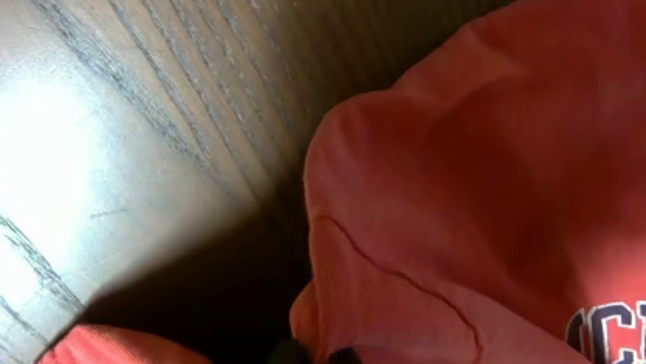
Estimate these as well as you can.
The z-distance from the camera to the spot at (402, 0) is 159 mm.
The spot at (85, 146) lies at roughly 155 mm from the camera.
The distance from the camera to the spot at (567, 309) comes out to 190 mm.
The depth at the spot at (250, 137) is 165 mm.
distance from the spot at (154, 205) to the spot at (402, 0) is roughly 104 mm
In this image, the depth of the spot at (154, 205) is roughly 167 mm.
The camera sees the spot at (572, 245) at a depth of 185 mm.
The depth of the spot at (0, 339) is 174 mm.
